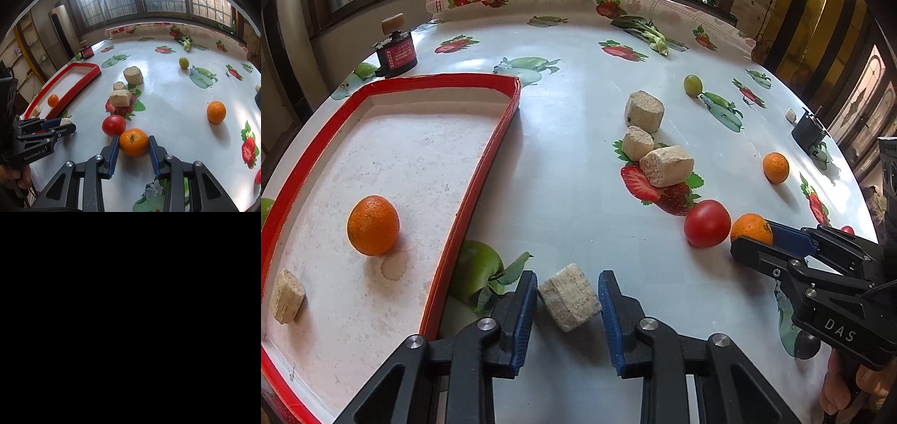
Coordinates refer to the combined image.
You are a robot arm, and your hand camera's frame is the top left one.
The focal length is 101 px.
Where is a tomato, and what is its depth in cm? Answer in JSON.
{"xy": [114, 125], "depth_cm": 12.8}
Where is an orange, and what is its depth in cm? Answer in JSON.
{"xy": [134, 142], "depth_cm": 10.4}
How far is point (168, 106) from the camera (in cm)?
15.8
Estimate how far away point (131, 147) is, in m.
0.104
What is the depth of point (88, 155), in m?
0.133
